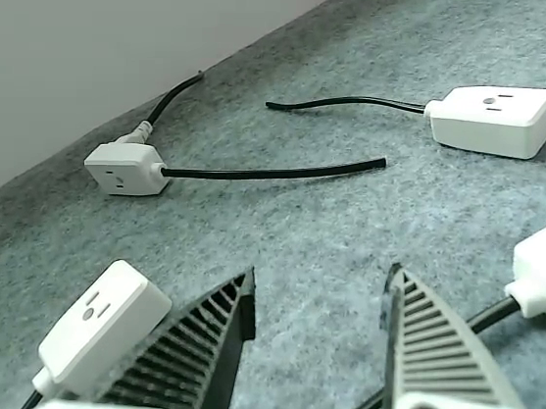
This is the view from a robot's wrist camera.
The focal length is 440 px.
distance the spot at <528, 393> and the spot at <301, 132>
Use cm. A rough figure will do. About 19 centimetres
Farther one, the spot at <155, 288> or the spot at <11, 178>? The spot at <11, 178>
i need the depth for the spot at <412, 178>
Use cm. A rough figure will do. About 21 centimetres
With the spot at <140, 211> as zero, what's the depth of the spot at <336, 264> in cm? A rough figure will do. About -8 centimetres
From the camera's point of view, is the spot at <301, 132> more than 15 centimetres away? Yep
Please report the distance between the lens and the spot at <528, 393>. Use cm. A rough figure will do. About 12 centimetres
